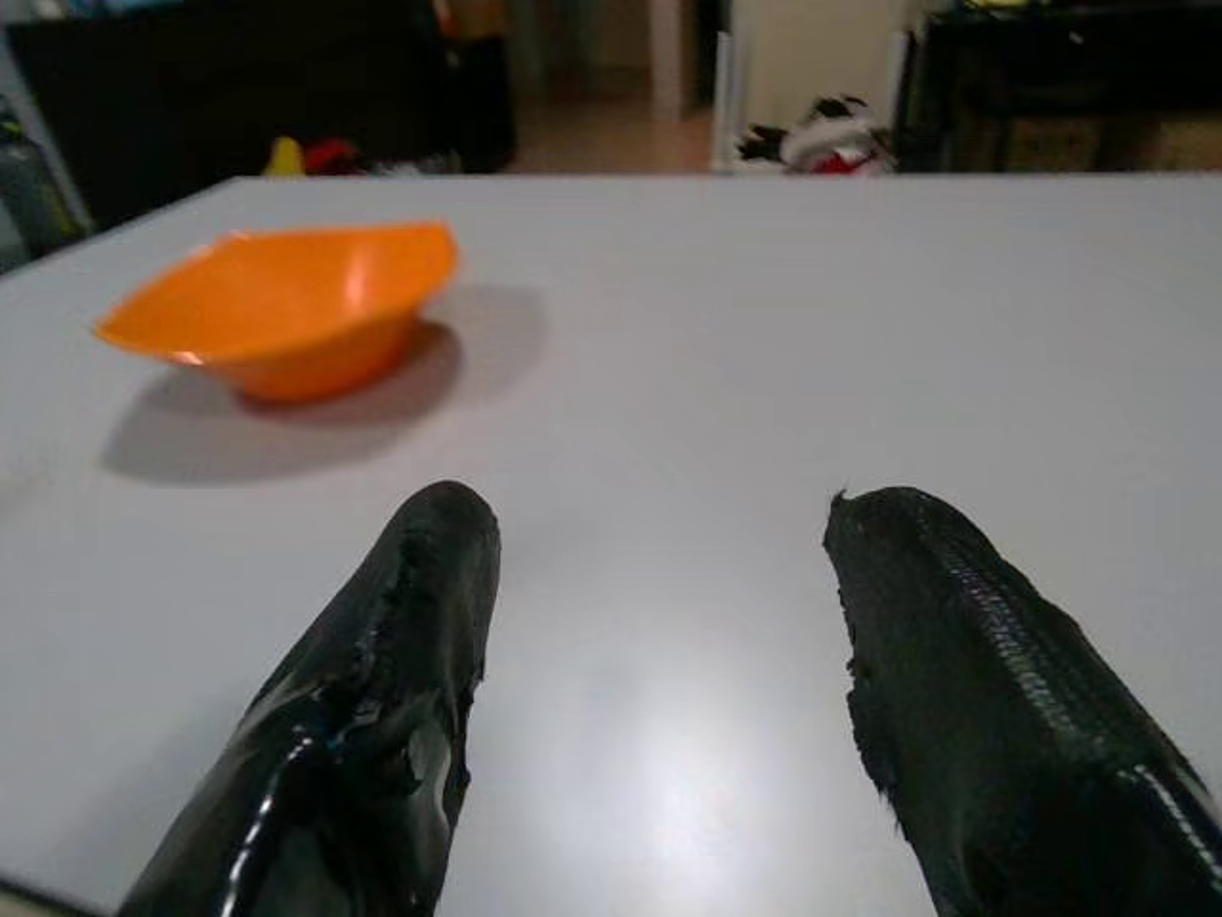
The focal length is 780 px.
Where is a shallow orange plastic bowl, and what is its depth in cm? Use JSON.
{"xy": [298, 316], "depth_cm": 47.5}
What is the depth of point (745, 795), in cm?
20.4
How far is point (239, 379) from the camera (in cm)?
37.3
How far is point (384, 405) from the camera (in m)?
0.402
